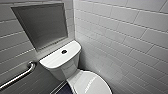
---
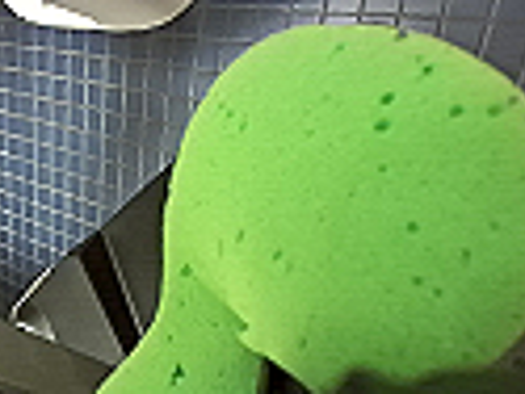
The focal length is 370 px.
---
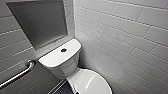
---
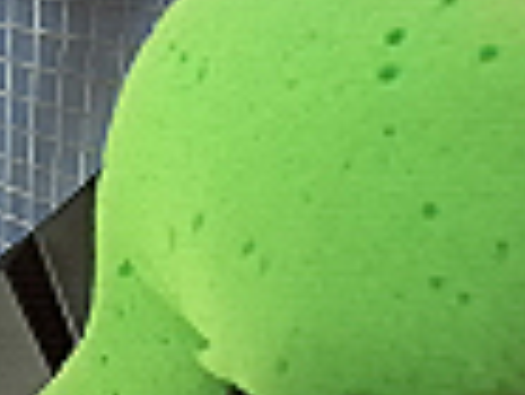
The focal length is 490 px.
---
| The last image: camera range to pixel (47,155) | 0.73 meters |
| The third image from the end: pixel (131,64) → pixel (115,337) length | 0.50 meters |
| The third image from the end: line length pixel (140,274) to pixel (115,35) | 0.49 meters |
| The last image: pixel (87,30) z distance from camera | 0.66 meters |
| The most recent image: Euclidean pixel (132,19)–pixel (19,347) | 0.42 meters |
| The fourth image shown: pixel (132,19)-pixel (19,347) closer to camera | Pixel (19,347) |
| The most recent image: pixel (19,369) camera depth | 0.45 meters |
